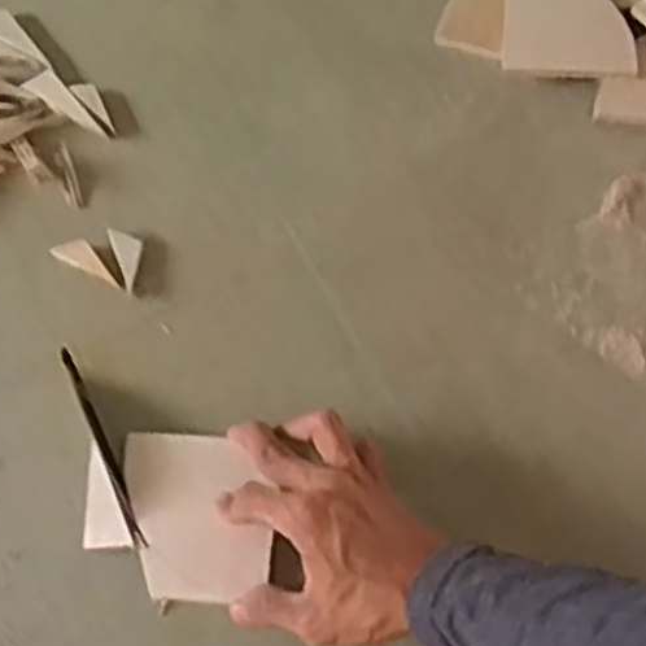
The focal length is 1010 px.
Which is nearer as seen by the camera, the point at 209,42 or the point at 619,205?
the point at 619,205

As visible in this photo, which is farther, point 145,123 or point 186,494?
point 145,123

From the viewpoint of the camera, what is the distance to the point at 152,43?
78.8 cm

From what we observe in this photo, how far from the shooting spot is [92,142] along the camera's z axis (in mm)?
747

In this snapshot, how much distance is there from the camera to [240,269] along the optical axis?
2.305 ft

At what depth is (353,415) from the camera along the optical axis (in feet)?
2.131

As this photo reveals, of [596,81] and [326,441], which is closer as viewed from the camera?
[326,441]

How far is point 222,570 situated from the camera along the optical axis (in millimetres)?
604

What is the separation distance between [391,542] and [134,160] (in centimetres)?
35.3

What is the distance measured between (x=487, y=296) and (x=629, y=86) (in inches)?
7.73

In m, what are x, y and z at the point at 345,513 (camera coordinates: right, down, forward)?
(0.012, 0.102, 0.542)

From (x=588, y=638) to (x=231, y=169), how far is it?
433 millimetres

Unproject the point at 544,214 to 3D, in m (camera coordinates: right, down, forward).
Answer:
(0.157, -0.077, 0.710)

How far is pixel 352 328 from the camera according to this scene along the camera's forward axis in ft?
2.226

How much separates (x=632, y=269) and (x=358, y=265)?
0.187m

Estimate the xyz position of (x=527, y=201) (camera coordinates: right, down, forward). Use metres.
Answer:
(0.146, -0.087, 0.714)

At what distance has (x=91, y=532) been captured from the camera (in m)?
0.621

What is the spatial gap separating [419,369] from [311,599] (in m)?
0.179

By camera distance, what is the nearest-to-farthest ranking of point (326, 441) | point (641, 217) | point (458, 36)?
point (326, 441) → point (641, 217) → point (458, 36)

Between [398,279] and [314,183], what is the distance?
0.100 meters

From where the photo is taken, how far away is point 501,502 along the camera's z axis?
0.620 meters

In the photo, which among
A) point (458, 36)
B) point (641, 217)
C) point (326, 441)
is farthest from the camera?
point (458, 36)

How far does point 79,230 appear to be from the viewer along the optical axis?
2.355ft
